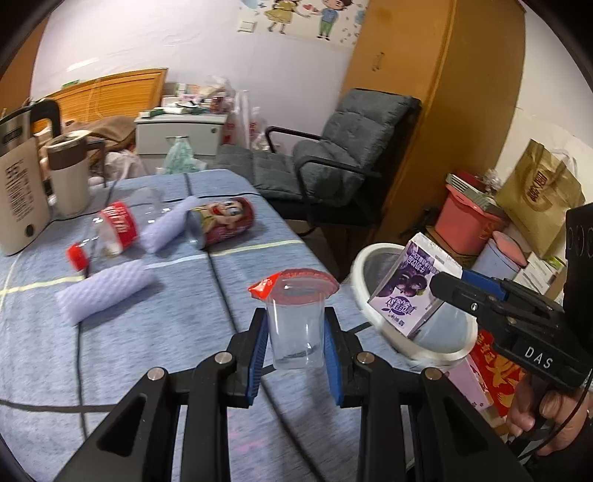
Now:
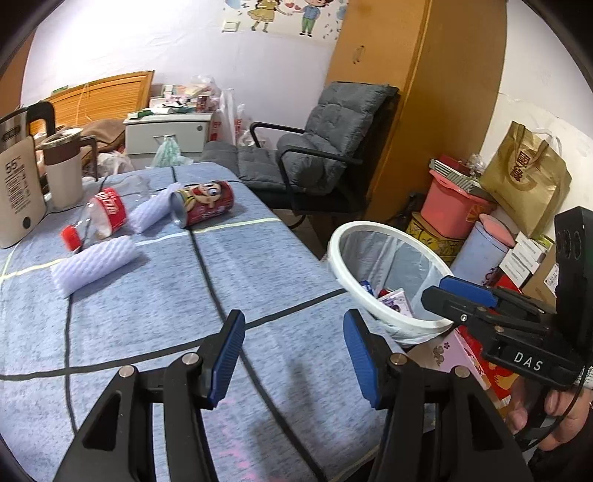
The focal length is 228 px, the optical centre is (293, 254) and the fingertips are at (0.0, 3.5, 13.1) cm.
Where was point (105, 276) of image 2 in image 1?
[116, 304]
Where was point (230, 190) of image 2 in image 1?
[251, 208]
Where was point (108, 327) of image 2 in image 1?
[124, 364]
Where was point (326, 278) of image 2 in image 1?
[352, 310]
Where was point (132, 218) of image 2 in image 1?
[144, 237]
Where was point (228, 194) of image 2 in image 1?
[248, 212]
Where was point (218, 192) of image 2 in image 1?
[238, 212]
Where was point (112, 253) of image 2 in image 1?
[124, 280]
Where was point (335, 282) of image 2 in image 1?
[361, 315]
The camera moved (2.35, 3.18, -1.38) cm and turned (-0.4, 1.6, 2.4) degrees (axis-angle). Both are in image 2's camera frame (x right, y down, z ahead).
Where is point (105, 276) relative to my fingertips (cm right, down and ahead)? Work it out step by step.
Same point in image 1: (116, 304)
Lens distortion: too large to triangulate
Depth by eye ≈ 18.5 cm
Right of the camera ≈ -20.5 cm
Down from the camera ≈ 2.3 cm
Offset = (right, down, depth) − fingertips = (-20.5, 2.3, 18.5) − (0.0, 3.5, 13.1) = (-20.5, -1.2, 5.4) cm
If I closed now, would that point be between the fingertips? no
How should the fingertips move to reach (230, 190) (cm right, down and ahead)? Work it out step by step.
Same point in image 1: (251, 208)
Lens distortion: too large to triangulate
Depth by eye ≈ 31.2 cm
Right of the camera ≈ -9.0 cm
Down from the camera ≈ -9.3 cm
Offset = (right, down, depth) − fingertips = (-9.0, -9.3, 31.2) − (0.0, 3.5, 13.1) = (-9.0, -12.8, 18.1) cm
If I closed now, would that point be between the fingertips? no
